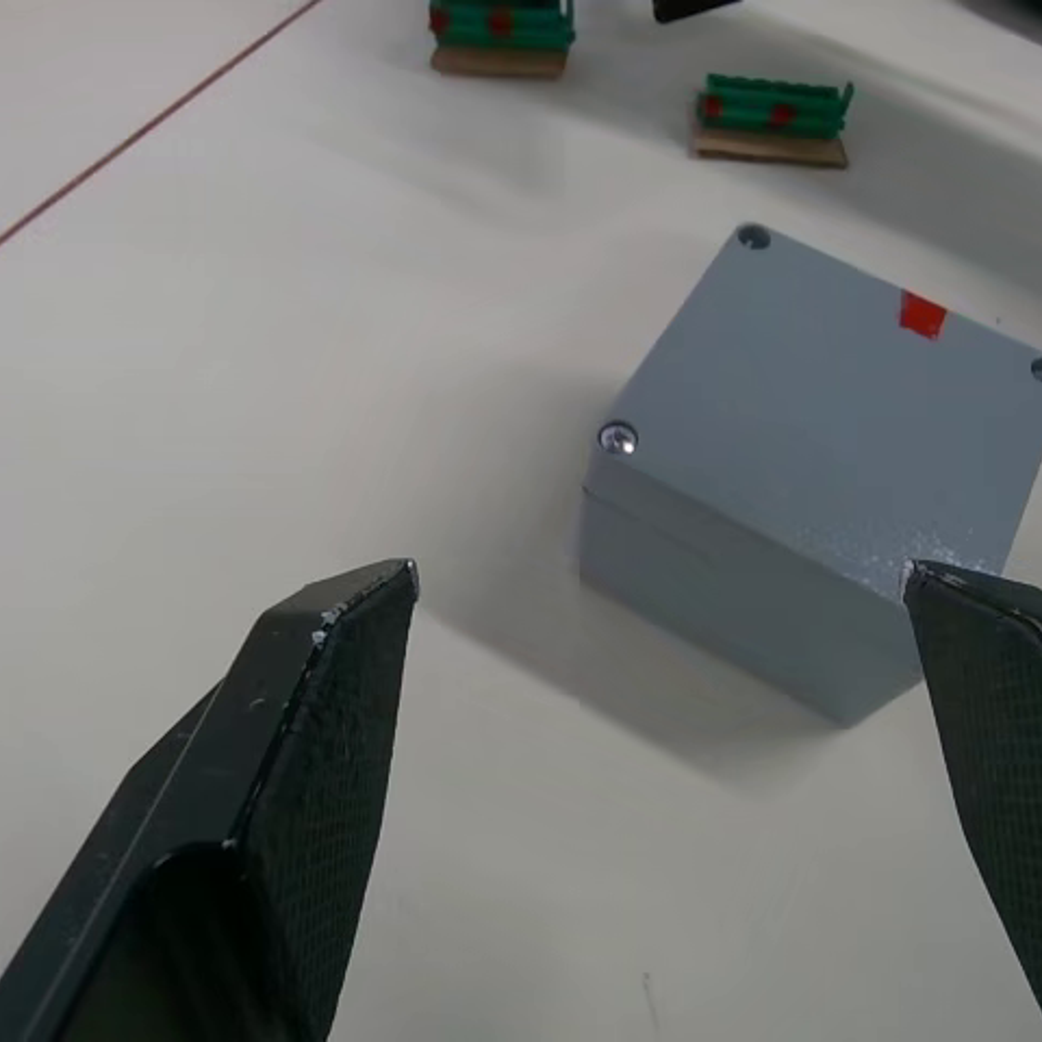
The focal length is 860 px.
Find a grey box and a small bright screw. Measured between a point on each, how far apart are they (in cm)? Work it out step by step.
Grey box: at (799, 443), depth ≈ 16.1 cm
Small bright screw: at (615, 435), depth ≈ 15.9 cm
Offset across the image ≈ 3.5 cm
Depth offset = 16.1 - 15.9 = 0.2 cm
Straight-line distance = √(offset across the image² + depth offset²) = √(3.5² + 0.2²) = 3.5 cm
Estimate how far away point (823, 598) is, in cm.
15.6
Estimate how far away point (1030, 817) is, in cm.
7.1
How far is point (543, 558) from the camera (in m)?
0.209
